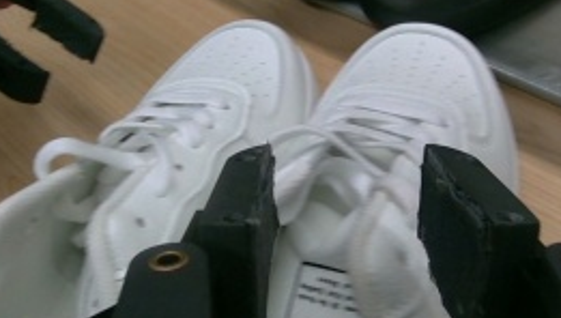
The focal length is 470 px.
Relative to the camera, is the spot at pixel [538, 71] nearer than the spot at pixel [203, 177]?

no

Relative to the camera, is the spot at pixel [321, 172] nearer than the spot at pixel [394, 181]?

no

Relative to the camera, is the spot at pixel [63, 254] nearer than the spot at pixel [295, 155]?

no

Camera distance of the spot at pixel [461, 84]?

0.211 m

